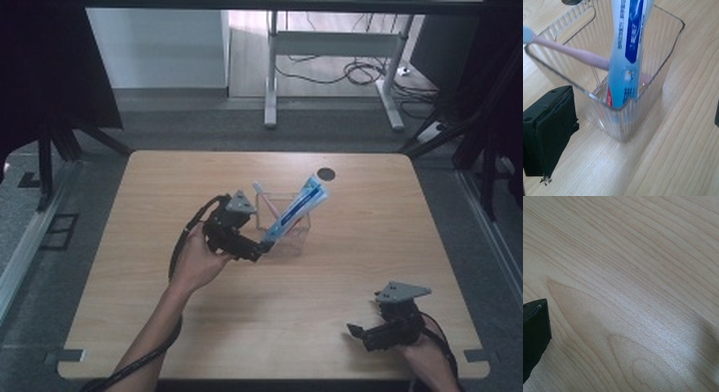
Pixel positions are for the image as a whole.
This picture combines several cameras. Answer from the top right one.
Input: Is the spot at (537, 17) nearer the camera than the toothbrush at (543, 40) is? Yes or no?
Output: No.
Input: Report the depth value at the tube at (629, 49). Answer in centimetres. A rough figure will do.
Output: About 15 cm.
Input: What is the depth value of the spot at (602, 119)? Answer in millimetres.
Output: About 169 mm.
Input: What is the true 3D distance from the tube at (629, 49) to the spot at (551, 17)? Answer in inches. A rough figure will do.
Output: About 10 in.
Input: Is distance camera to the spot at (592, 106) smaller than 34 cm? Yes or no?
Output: Yes.
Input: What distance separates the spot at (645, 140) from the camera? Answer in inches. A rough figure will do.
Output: About 8 in.
